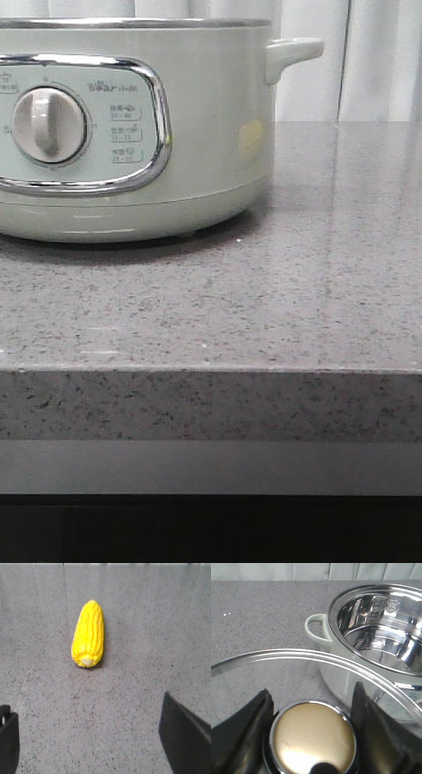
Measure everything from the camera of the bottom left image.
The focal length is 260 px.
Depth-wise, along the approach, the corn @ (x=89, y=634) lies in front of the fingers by 12.0 inches.
